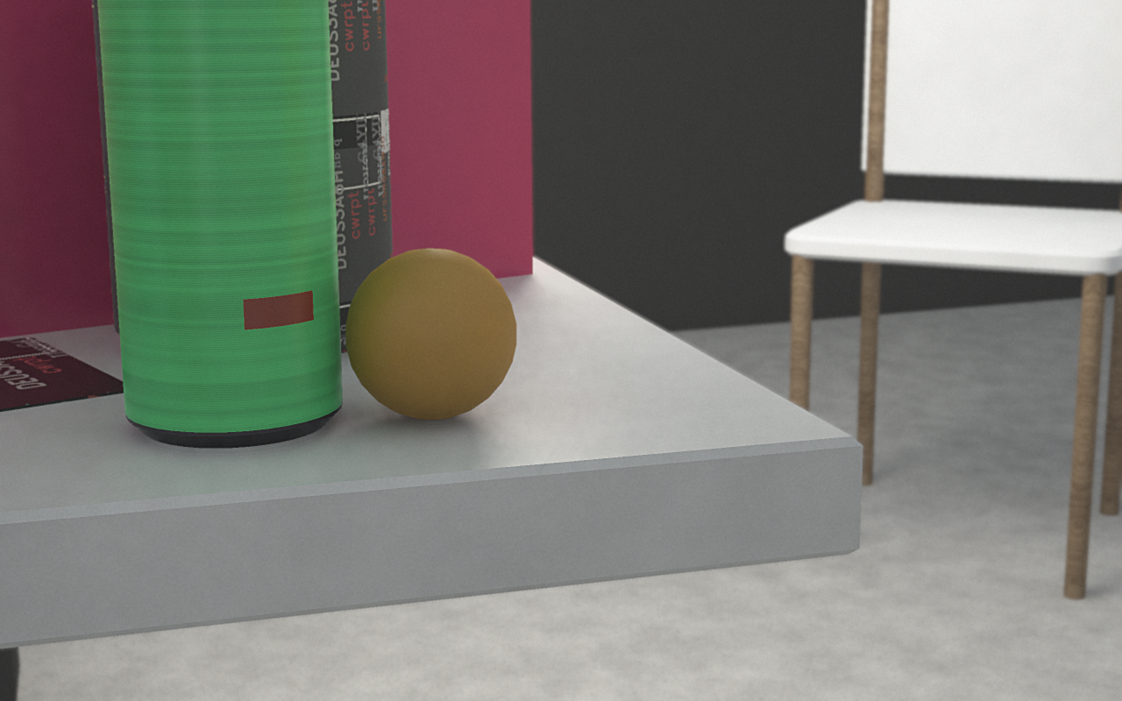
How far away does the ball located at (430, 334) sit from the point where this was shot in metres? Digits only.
0.38

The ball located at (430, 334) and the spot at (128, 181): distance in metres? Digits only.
0.08

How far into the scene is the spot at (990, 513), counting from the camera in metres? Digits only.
2.46

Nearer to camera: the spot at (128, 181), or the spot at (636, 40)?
spot at (128, 181)

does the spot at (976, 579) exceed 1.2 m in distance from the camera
yes

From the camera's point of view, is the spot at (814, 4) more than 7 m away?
no

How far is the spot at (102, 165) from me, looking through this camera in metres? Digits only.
0.51

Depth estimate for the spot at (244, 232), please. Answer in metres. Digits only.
0.37

